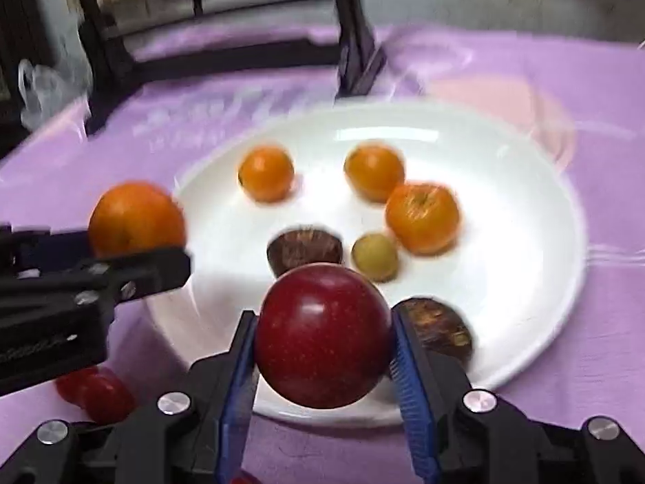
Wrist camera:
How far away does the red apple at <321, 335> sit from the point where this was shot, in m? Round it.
It's about 0.10 m away.
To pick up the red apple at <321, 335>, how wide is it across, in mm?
About 35 mm.
